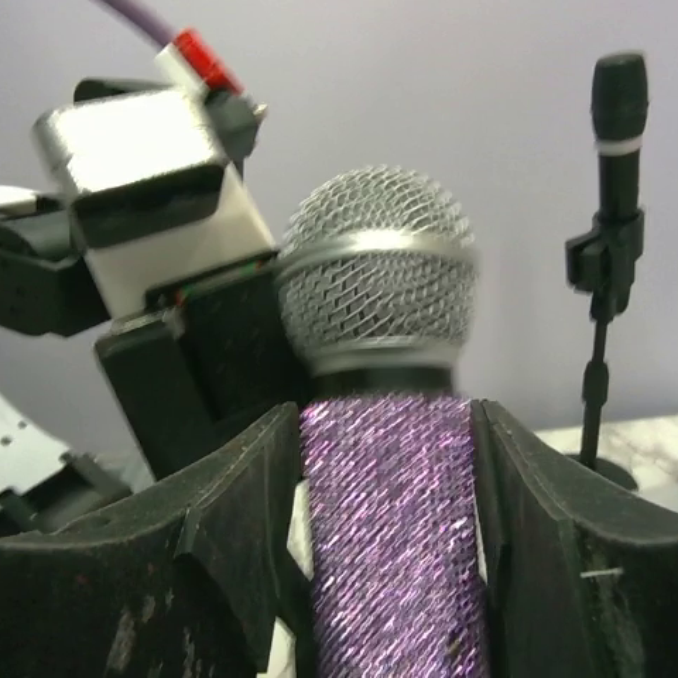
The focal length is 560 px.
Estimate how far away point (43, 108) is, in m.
0.54
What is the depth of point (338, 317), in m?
0.13
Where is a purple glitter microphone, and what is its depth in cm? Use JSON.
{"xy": [379, 274], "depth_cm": 13.2}
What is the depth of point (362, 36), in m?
0.57
